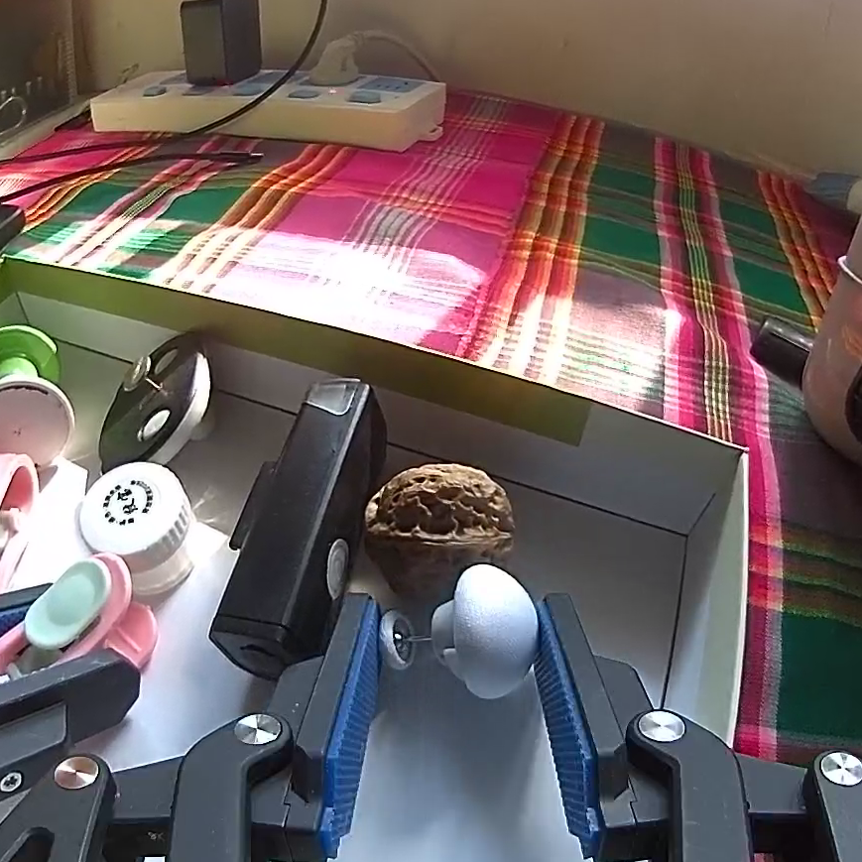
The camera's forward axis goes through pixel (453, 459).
<question>Estimate where the grey mushroom-shaped knob is relative to the camera in 3D, returning x, y, z in meters with axes x forward, y left, z up.</question>
<answer>(0.103, -0.007, -0.030)</answer>
